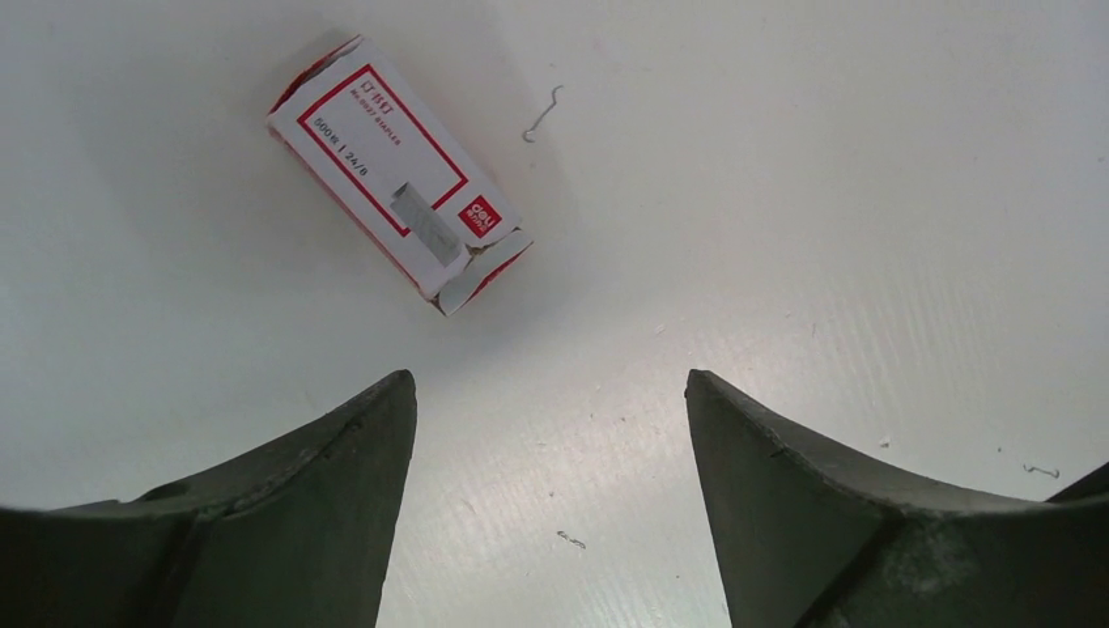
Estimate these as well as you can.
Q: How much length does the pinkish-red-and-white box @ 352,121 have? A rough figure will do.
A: 8 cm
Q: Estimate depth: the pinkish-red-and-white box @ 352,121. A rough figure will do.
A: 16 cm
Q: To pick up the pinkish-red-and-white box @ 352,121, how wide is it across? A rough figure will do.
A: 4 cm
